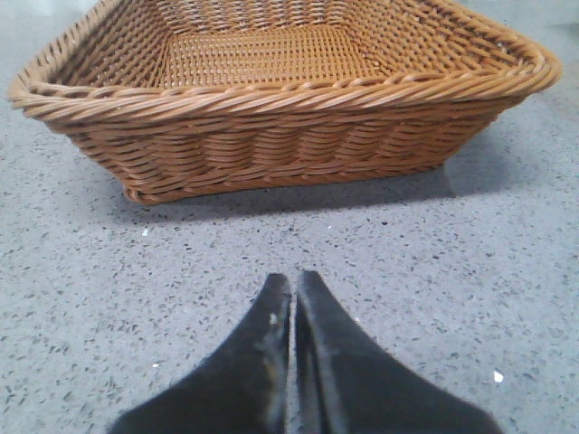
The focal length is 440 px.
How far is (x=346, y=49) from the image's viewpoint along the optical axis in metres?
0.398

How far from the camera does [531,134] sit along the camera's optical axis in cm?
28.9

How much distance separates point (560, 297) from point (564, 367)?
0.034 m

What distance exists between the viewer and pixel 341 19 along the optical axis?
1.500 ft

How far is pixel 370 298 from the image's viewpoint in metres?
0.176

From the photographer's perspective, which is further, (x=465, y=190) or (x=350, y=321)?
(x=465, y=190)

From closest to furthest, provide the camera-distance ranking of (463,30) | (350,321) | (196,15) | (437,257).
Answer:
(350,321) < (437,257) < (463,30) < (196,15)

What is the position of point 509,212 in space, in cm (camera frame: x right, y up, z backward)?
(10.8, -0.6, -22.2)

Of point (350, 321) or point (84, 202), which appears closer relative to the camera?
point (350, 321)

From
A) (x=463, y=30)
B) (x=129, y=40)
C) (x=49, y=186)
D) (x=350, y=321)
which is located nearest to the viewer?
(x=350, y=321)

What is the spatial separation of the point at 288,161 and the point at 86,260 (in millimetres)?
102

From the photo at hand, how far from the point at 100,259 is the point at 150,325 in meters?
0.048

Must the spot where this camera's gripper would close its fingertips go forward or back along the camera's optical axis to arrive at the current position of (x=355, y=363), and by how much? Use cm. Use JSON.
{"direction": "back", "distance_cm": 4.7}

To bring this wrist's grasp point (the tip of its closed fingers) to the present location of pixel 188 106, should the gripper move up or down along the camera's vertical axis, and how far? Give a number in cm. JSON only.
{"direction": "up", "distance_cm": 6.8}

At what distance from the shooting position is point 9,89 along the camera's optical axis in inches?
7.15

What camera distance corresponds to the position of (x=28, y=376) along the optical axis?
15.0 centimetres

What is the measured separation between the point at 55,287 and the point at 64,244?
2.8cm

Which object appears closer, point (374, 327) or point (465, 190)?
point (374, 327)

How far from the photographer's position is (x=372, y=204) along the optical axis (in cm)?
22.8

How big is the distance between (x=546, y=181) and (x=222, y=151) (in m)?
0.175

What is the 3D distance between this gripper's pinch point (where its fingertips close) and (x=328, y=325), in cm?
3.5

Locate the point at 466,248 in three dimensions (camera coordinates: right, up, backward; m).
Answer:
(0.079, -0.022, -0.200)

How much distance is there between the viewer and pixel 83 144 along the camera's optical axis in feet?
0.639

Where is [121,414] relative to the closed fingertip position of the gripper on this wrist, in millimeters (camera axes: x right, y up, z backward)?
(-52, -33, -23)

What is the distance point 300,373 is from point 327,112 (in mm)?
115

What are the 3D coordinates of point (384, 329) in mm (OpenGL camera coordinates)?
(35, -48, -164)

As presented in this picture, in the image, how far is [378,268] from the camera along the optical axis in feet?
0.622
